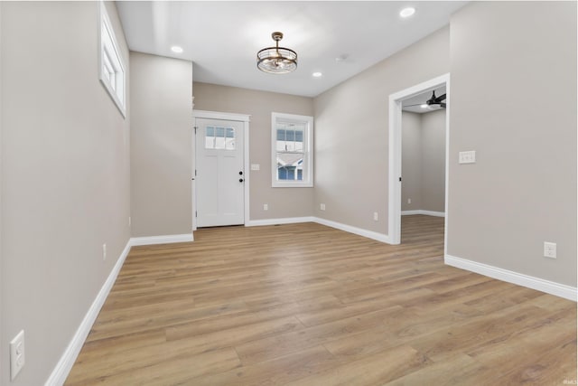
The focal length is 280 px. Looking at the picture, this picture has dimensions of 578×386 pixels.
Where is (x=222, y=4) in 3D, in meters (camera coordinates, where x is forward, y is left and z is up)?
(2.76, 0.67, 1.89)

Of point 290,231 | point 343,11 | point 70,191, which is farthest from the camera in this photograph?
point 290,231

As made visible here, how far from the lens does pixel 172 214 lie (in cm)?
406

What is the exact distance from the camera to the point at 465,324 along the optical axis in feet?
5.71

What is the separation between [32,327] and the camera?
996 millimetres

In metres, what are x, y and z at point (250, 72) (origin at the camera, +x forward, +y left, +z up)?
(4.53, 0.63, 1.98)

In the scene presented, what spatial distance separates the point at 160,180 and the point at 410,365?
12.3 feet

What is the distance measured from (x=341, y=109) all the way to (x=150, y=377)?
470cm

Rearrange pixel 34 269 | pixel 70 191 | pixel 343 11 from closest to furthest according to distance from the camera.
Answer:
pixel 34 269, pixel 70 191, pixel 343 11

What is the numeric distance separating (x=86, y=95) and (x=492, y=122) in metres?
3.26

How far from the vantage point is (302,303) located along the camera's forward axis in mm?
2039

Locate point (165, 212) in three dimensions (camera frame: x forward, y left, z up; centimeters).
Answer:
(402, 180, -29)

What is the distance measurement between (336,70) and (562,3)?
2762 millimetres

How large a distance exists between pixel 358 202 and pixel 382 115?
1452 millimetres

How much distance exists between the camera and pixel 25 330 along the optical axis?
0.95 m

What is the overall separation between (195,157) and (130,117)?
1.42 m

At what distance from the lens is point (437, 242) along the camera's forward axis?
158 inches

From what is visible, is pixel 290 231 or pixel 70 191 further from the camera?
pixel 290 231

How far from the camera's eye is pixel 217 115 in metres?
5.11

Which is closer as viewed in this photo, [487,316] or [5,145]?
[5,145]

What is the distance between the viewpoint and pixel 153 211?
3.94 metres

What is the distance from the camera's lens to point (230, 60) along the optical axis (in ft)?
13.3

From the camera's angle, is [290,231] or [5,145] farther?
[290,231]
